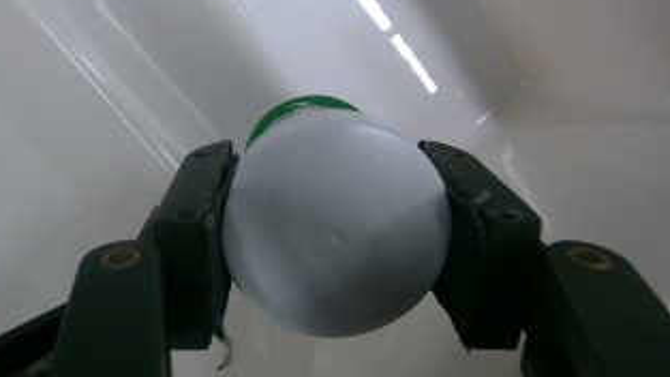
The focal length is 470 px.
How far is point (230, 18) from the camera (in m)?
0.20
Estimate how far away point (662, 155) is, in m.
0.12
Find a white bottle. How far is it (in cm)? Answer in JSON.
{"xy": [337, 215], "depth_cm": 8.4}
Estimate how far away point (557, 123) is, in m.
0.17
